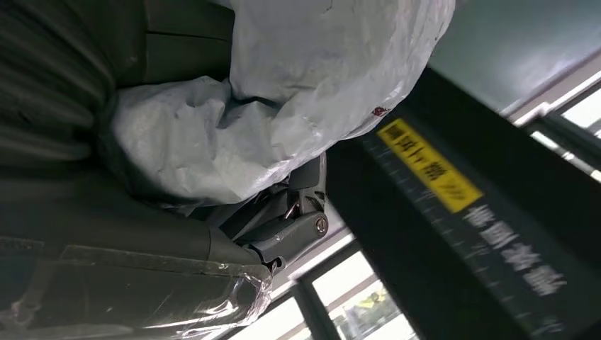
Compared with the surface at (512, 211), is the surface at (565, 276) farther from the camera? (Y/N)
N.
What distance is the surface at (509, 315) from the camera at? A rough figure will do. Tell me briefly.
Its depth is about 162 millimeters.
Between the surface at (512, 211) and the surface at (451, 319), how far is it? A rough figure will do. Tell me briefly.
Straight line: 76 millimeters.
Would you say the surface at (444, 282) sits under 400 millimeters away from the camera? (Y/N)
Y.
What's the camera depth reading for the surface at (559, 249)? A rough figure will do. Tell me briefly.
168 millimeters from the camera.
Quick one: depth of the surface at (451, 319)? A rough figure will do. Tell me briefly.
171 millimeters from the camera.
